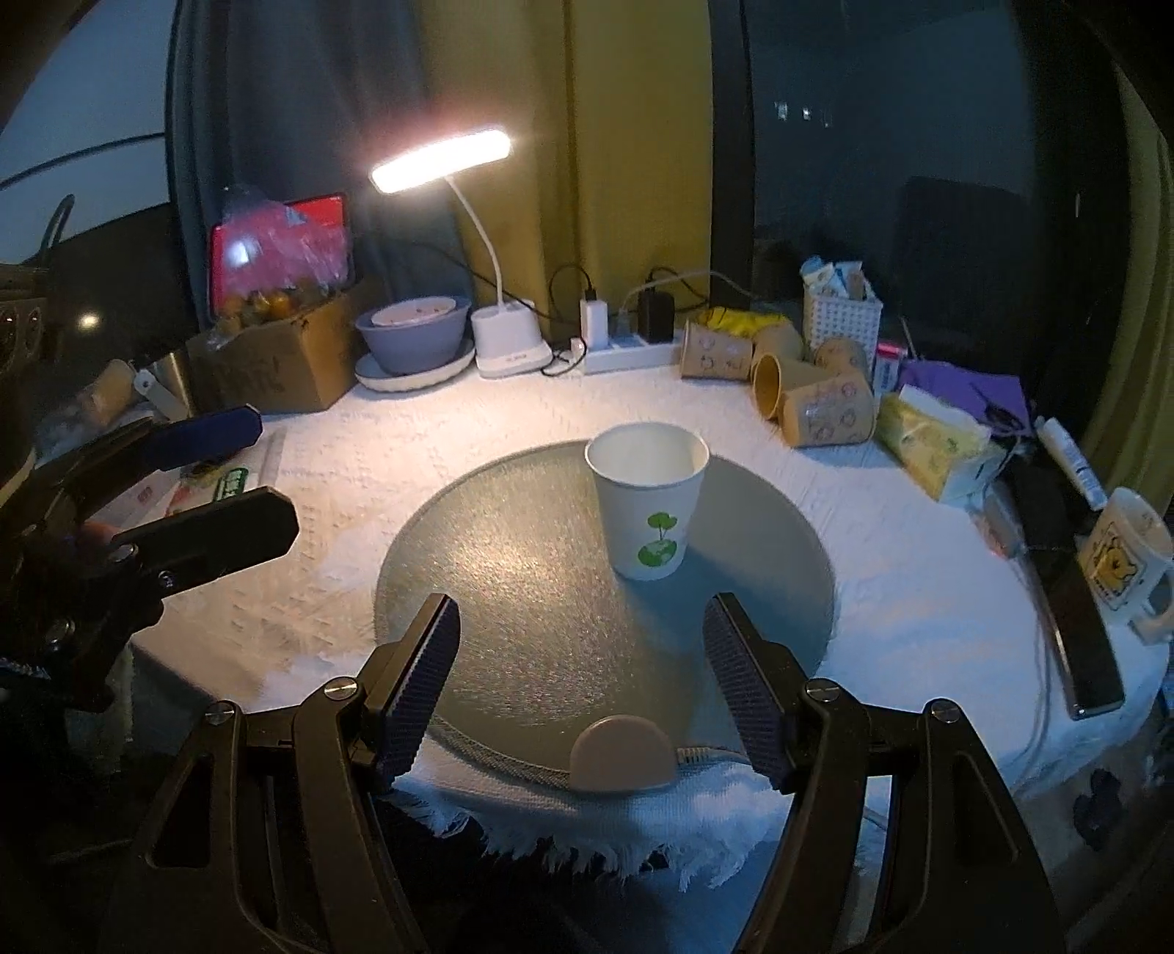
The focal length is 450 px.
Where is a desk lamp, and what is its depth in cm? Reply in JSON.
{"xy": [507, 336], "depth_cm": 59.4}
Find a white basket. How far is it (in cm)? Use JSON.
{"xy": [829, 316], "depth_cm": 47.7}
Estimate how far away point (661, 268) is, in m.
0.536
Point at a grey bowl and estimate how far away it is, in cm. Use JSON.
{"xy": [413, 346], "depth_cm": 53.3}
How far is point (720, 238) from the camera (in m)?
0.556
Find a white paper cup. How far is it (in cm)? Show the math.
Pixel: (650, 465)
Edge pixels: (640, 423), (674, 571)
Apparent span = sqrt((674 - 640)^2 + (571 - 423)^2) = 152 px
Actual span: about 9.7 cm
Depth = focal length * actual span / apparent span = 450 * 9.7 / 152 = 28.7 cm
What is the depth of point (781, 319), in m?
0.554
